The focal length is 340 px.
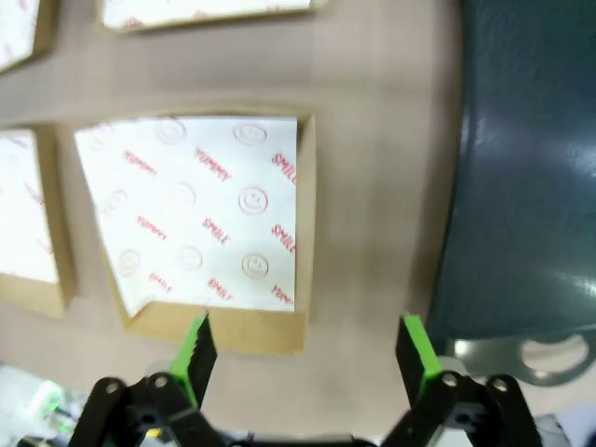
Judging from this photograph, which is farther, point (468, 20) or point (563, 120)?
point (563, 120)

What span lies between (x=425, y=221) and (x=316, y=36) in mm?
129

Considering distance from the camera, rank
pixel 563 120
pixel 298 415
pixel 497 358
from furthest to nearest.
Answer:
pixel 298 415 > pixel 497 358 > pixel 563 120

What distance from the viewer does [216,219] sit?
21.0 centimetres

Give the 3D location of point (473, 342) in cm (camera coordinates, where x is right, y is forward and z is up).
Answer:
(13.4, 22.6, -8.6)

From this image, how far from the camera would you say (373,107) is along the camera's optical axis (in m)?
0.18

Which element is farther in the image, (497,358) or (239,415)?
(239,415)

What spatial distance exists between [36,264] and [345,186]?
0.876ft

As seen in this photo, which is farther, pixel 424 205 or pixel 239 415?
pixel 239 415

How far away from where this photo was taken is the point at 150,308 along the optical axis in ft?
0.75

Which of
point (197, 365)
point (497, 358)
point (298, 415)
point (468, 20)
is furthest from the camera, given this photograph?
point (298, 415)

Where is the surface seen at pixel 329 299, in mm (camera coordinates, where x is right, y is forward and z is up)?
(21, 227, -47)

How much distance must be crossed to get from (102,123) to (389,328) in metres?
0.25

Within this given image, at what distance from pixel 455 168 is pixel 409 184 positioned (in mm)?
31

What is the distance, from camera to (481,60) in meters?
0.16

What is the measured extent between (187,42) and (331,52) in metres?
0.09

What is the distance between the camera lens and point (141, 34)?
17.1cm

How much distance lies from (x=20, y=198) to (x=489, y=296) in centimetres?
37.6

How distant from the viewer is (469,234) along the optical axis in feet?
0.65

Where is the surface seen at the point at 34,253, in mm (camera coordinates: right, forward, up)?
(-230, 231, -20)

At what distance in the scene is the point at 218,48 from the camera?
0.570 ft

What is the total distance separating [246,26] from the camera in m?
0.17

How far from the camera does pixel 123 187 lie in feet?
0.61
